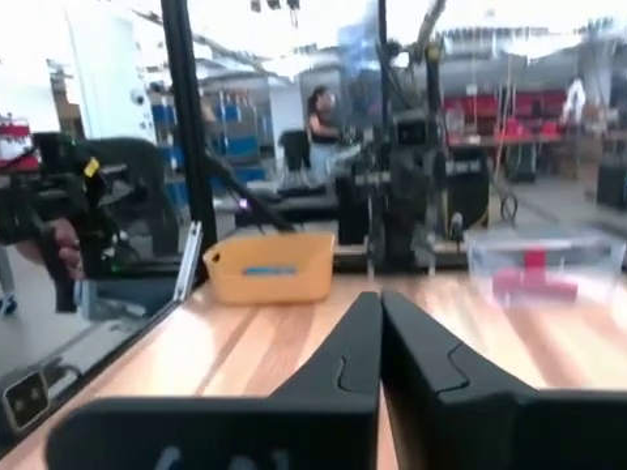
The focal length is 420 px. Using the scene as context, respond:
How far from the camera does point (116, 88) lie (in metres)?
4.232

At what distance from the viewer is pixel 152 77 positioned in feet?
14.539

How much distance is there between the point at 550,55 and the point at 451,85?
101.7 centimetres

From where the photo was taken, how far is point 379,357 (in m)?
0.075

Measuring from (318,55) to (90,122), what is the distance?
228.4cm

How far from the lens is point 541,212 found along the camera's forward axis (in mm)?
4288

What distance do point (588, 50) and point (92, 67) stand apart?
4.827 metres

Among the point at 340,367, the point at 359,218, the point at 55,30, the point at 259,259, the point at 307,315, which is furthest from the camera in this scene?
the point at 55,30

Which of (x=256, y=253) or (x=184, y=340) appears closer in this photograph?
(x=184, y=340)

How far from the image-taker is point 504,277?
1.991ft

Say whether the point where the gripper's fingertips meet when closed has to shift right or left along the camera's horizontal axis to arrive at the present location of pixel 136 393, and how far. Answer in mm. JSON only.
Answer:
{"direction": "left", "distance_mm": 206}

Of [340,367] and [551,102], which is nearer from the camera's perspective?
[340,367]

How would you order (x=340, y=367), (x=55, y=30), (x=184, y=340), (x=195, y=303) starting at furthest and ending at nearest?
1. (x=55, y=30)
2. (x=195, y=303)
3. (x=184, y=340)
4. (x=340, y=367)

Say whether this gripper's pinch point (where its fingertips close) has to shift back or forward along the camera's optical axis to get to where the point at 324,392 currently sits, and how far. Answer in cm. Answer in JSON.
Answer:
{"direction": "back", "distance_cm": 5.0}

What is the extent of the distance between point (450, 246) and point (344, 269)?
9.02 inches

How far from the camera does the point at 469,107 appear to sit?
4.499 m

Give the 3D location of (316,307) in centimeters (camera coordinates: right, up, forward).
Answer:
(0.6, -11.0, 64.7)

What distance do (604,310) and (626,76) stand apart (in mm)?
4725

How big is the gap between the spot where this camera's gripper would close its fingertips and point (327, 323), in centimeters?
49.2

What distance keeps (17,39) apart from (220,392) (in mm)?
4627

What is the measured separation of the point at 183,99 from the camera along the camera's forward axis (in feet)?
2.437

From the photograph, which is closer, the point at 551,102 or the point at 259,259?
the point at 259,259

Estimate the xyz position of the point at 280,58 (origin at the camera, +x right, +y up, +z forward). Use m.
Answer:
(-0.340, 1.835, 4.440)

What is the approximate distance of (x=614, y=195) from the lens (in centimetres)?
423.7

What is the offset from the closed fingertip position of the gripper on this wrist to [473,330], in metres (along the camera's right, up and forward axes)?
(0.189, -0.103, 0.424)

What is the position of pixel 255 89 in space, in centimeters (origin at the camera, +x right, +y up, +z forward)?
(-61.8, 156.3, 461.1)

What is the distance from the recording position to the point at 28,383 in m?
0.416
